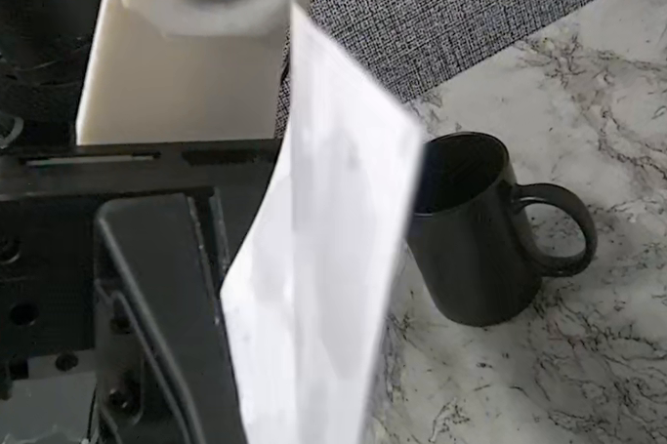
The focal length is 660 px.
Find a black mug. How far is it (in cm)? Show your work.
Pixel: (481, 262)
Edge pixels: (417, 265), (540, 183)
Size in pixels = √((540 - 417)² + (265 - 183)²) = 148 px
Real size ≈ 9.6 cm
Distance = focal length × real size / size in pixels = 660 × 9.6 / 148 = 42.8 cm
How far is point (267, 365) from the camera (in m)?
0.114
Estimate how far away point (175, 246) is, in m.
0.143
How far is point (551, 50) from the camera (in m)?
0.711
